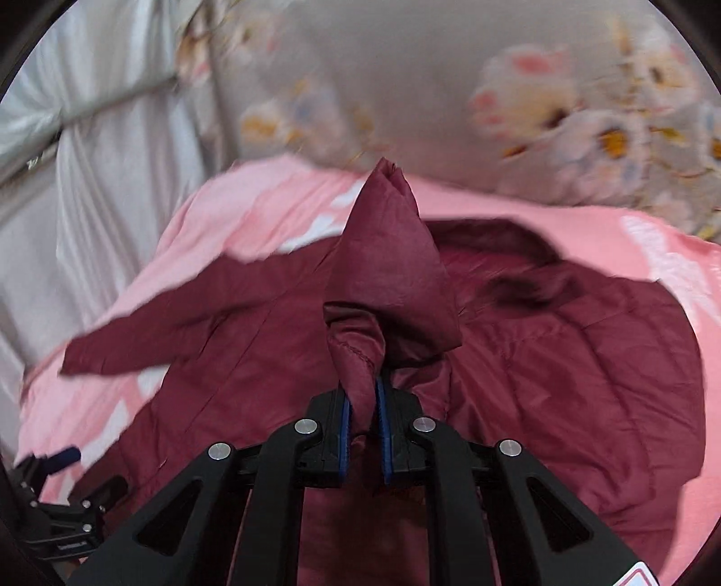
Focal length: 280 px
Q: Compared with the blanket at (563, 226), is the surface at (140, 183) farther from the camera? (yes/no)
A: Yes.
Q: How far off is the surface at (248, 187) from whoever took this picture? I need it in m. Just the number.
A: 0.547
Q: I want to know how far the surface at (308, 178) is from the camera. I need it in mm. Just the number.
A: 588
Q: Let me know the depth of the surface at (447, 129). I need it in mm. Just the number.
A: 400
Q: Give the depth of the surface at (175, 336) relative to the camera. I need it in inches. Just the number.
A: 10.4
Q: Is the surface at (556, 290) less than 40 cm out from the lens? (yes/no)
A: Yes.
